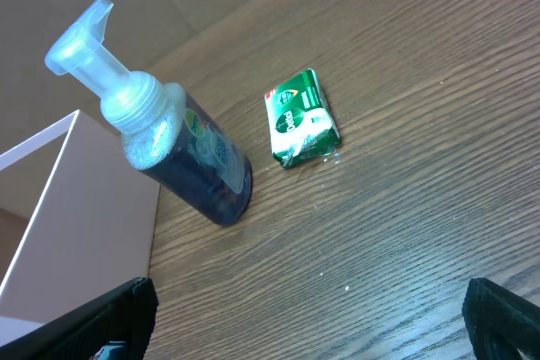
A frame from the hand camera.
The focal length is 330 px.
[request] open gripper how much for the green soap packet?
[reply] Approx. 54 mm.
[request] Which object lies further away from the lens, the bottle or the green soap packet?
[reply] The green soap packet.
